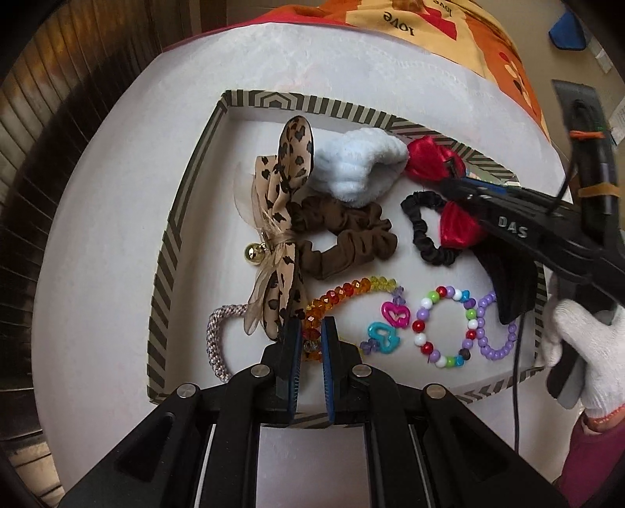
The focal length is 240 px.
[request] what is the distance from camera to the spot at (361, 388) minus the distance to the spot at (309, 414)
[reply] about -4.2cm
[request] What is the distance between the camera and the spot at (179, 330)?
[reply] about 12.4cm
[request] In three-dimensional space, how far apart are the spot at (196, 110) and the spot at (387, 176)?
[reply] about 18.6cm
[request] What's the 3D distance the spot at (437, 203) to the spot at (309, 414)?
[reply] about 18.7cm
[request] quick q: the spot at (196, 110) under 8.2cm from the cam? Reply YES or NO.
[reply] NO
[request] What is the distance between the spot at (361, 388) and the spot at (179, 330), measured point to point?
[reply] about 10.8cm
